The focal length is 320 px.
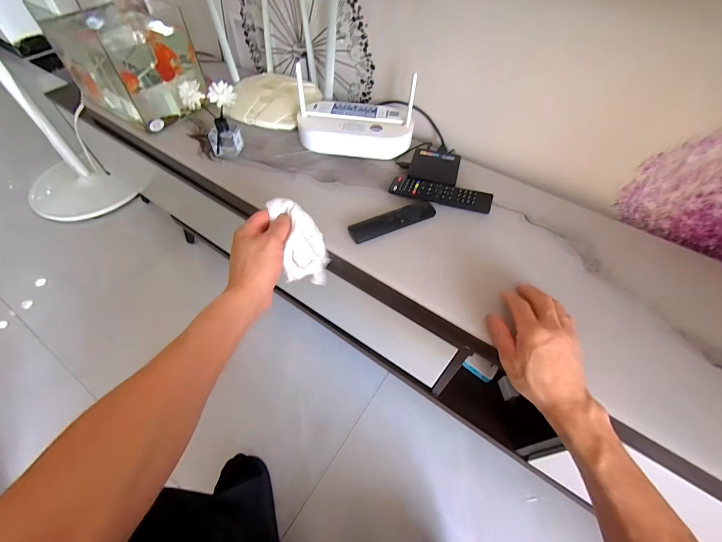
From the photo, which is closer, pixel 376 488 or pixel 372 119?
pixel 372 119

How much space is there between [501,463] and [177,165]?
0.934m

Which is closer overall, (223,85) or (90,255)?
(223,85)

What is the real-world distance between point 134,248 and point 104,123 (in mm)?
626

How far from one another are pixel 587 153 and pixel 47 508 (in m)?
0.771

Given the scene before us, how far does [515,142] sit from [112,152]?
1.315 meters

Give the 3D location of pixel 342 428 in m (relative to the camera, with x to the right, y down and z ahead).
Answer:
(-0.043, 0.375, 0.770)

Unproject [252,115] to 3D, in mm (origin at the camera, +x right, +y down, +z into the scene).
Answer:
(-222, -317, 660)

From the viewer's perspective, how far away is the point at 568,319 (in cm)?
39.2

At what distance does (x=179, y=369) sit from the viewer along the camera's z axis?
29.0cm

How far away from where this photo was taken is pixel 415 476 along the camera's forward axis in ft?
2.349

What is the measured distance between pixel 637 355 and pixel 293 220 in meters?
0.500

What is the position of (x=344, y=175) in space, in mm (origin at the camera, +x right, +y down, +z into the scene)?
(-31, -176, 598)

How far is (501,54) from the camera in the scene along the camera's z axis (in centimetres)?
57.4

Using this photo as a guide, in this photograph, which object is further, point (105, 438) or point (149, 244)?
point (149, 244)

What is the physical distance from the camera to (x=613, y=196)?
0.561 metres

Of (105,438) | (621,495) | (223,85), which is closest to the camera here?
(105,438)

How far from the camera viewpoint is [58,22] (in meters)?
0.607

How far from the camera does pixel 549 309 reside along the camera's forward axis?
0.392 m

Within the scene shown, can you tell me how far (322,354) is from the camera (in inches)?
32.68

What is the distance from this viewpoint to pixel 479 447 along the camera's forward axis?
74.0 cm

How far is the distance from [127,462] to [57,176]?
139.5cm

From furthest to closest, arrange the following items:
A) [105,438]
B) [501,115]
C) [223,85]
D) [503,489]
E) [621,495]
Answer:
1. [503,489]
2. [501,115]
3. [223,85]
4. [621,495]
5. [105,438]
